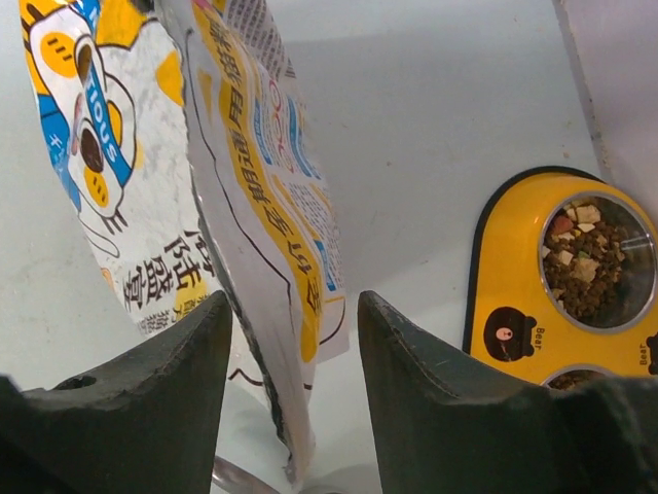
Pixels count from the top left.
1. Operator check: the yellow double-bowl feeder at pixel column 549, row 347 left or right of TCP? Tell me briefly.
Confirmed: right.
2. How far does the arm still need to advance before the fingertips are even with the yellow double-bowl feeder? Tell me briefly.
10.6 cm or so.
